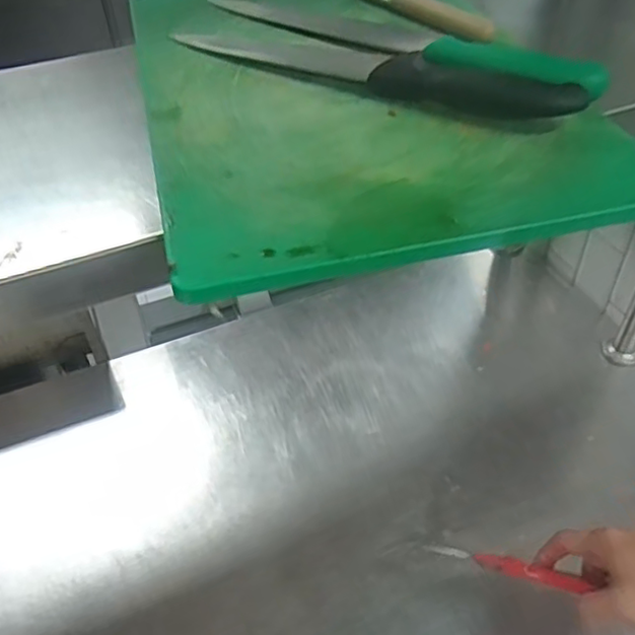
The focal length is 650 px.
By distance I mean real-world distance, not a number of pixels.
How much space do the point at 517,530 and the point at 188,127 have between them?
488 mm

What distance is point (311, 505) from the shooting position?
666 mm

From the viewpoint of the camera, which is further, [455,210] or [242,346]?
[242,346]

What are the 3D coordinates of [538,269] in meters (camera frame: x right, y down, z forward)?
(0.327, -0.071, 0.958)

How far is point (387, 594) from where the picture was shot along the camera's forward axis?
1.928 feet

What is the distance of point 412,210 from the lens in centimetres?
37.0

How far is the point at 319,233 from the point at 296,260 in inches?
0.89

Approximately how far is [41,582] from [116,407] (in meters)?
0.227

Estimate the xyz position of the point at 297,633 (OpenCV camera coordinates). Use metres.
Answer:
(-0.017, 0.278, 0.569)

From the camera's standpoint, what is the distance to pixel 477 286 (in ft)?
3.040

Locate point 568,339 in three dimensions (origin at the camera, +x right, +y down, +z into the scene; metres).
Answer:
(0.328, 0.029, 0.845)

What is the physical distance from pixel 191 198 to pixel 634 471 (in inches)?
22.68

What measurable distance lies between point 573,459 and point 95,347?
1.915ft

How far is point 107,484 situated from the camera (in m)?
0.715

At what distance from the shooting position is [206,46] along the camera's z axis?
55.0 cm

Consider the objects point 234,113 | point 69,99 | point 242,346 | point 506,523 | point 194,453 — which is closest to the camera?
point 234,113

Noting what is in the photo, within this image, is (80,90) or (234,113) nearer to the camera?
(234,113)

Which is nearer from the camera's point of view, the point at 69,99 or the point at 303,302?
the point at 69,99

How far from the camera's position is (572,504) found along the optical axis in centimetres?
65.7

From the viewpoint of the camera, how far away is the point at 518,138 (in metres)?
0.425

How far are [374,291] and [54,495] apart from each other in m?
0.477

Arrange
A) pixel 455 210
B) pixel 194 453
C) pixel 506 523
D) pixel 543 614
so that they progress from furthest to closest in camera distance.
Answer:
pixel 194 453
pixel 506 523
pixel 543 614
pixel 455 210

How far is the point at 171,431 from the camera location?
0.761m
